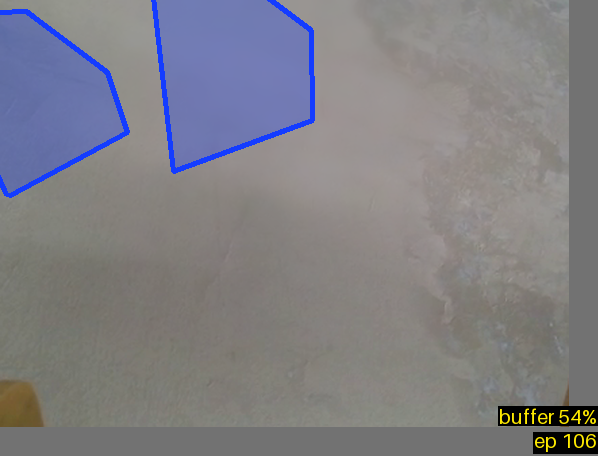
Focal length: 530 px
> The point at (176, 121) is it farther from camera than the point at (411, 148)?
no
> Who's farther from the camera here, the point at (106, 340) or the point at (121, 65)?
the point at (121, 65)
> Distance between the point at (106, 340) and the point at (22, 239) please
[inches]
2.1 inches
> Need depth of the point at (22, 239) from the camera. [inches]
8.2 inches
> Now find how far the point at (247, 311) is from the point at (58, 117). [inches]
4.8 inches
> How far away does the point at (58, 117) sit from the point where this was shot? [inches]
9.4 inches
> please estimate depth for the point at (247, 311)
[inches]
9.0 inches
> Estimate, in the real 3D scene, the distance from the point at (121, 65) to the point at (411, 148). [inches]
6.6 inches
